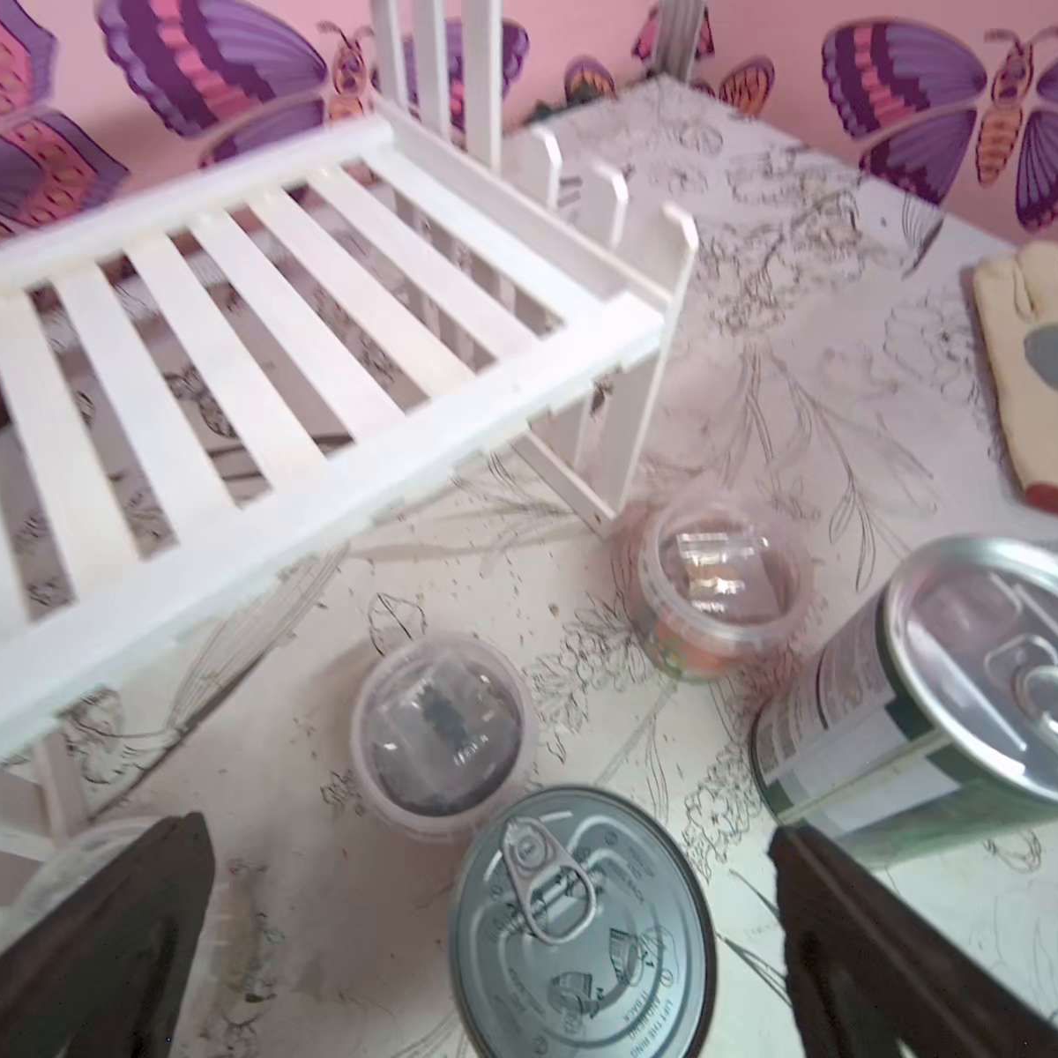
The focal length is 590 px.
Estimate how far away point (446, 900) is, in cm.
24.1
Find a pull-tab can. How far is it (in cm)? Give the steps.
Pixel: (579, 926)
Edge pixels: (449, 921), (711, 921)
Size in pixels = 711 - 449 = 262 px
True size ≈ 7.3 cm
Distance from the camera = focal length * true size / size in pixels = 590 * 7.3 / 262 = 16.4 cm
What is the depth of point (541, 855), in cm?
17.5
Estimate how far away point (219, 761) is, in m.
0.271
